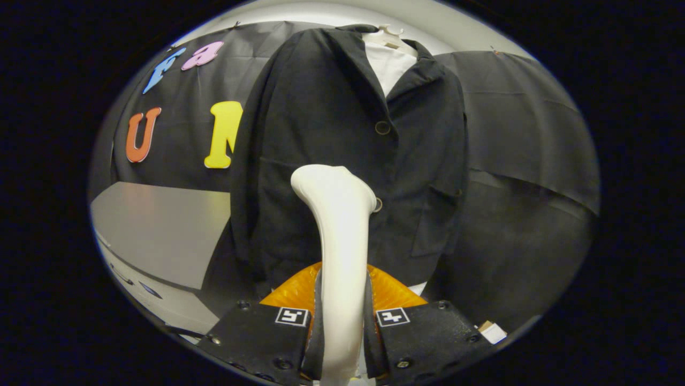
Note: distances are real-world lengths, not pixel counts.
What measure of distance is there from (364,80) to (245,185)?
0.245 metres

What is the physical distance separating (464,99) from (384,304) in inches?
31.86

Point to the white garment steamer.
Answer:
(338, 242)

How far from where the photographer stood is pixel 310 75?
0.188m

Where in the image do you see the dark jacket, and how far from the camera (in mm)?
[332,107], 206 mm

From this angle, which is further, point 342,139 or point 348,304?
point 342,139

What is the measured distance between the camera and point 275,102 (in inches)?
7.66

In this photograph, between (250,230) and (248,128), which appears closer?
(248,128)

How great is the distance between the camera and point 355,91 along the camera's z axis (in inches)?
7.92

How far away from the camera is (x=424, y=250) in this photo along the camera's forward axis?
0.941 feet

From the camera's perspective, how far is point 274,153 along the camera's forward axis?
21.2 centimetres

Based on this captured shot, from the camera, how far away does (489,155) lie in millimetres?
429

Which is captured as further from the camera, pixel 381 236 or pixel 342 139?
pixel 381 236

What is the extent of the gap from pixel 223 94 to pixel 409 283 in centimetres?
93.0

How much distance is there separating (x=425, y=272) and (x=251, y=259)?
0.346 m

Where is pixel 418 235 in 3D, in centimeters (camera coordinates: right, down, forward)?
(12.3, 7.7, 27.6)

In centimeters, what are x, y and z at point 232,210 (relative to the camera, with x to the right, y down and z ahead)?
(-18.0, 2.5, 22.6)

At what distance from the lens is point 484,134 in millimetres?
436

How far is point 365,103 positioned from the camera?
20.7cm
